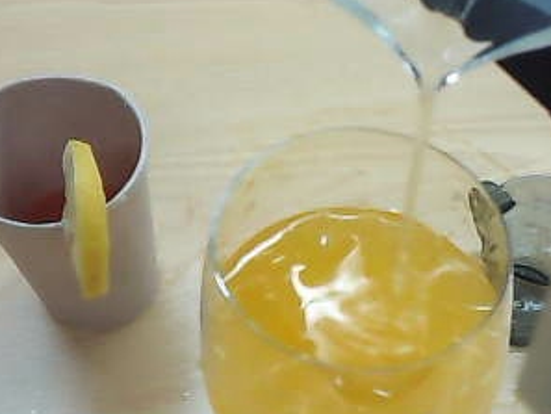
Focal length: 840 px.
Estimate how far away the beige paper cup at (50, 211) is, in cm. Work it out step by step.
True size ≈ 10.3 cm
Opposite edges: (40, 79), (59, 322)
Size in the image = √((59 − 40)² + (322 − 79)²) = 244 px
Depth = focal length × true size ÷ size in the image = 840 × 10.3 ÷ 244 = 35.5 cm
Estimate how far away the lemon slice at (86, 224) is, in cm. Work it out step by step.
True size ≈ 5.2 cm
Opposite edges: (86, 143), (86, 297)
Size in the image = 297 − 143 = 154 px
Depth = focal length × true size ÷ size in the image = 840 × 5.2 ÷ 154 = 28.4 cm
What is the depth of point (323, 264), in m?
0.199
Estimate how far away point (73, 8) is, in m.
0.487
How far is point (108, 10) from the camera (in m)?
0.489
